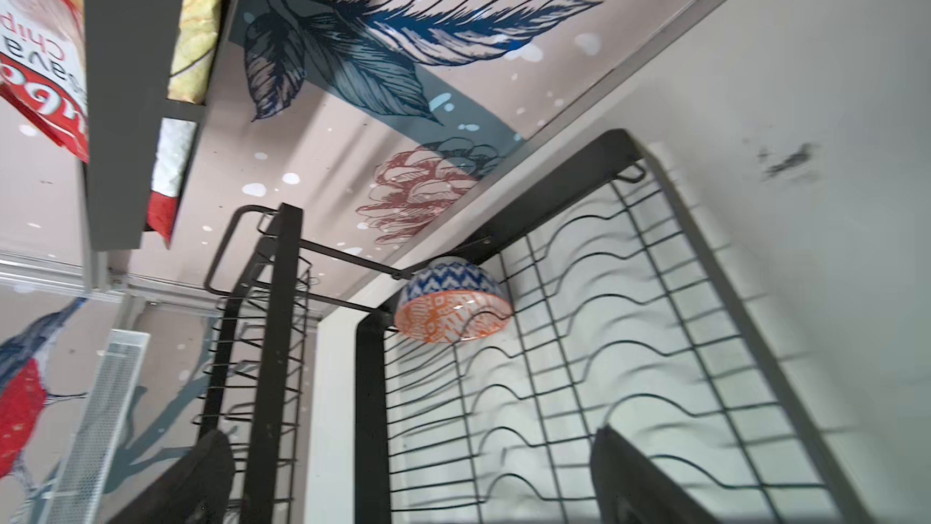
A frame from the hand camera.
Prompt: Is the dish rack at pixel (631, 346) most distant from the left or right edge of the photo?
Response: left

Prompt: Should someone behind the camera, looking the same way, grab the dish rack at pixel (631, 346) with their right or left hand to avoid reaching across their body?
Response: right

